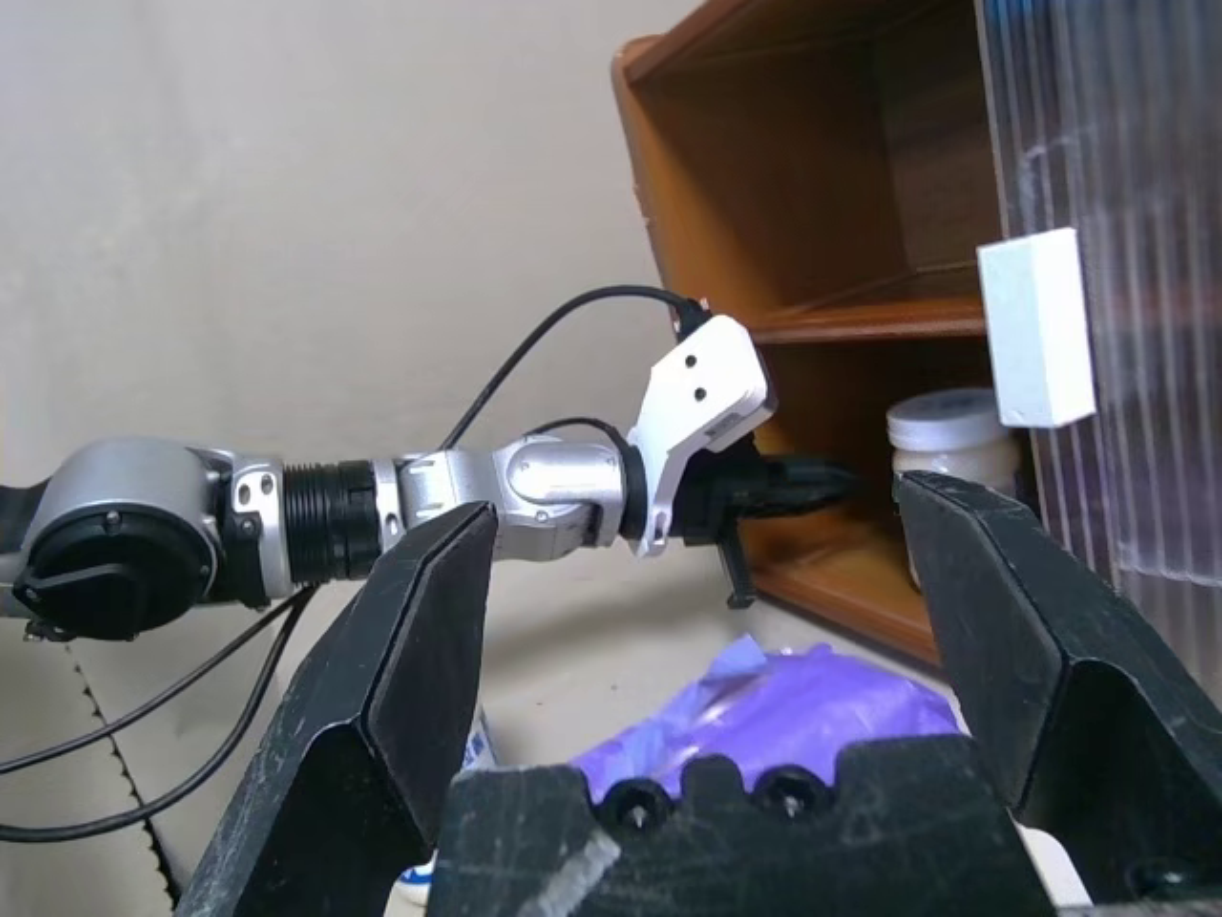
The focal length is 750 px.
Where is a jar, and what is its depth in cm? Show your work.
Location: (948, 430)
Opposite edges: (892, 442), (1016, 442)
Span in pixels = 1016 - 892 = 124 px
Actual span ≈ 5.6 cm
Depth = focal length · actual span / span in pixels = 750 · 5.6 / 124 = 33.9 cm
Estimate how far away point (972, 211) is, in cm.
45.6
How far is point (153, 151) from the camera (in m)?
0.859
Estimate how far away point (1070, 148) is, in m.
0.237
